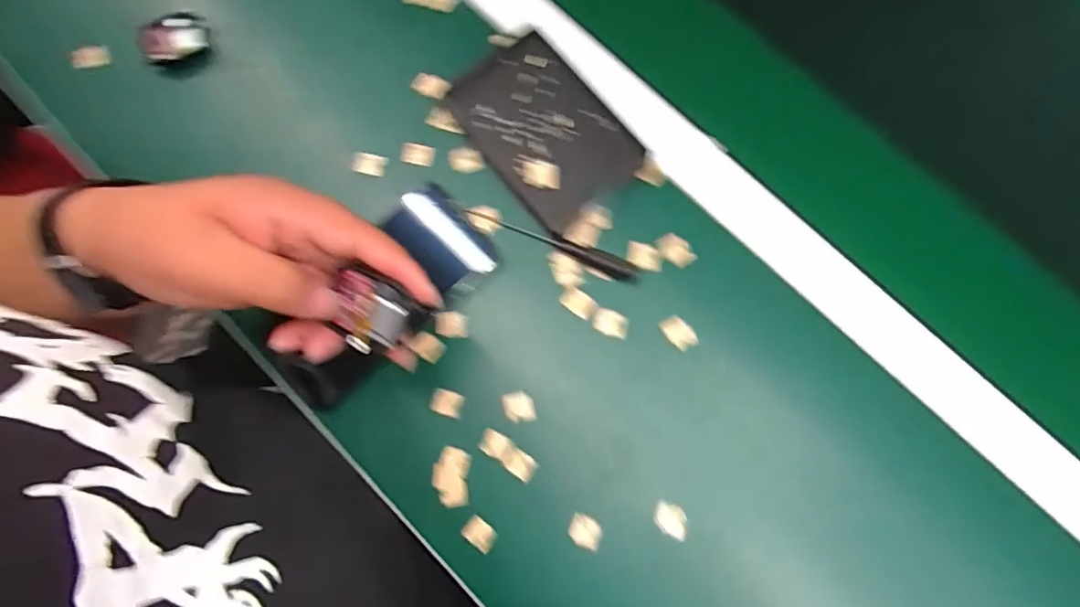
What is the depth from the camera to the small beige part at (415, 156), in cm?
40.8
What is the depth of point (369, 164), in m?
0.41
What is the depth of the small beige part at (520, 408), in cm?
37.2
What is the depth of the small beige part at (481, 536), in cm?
35.9
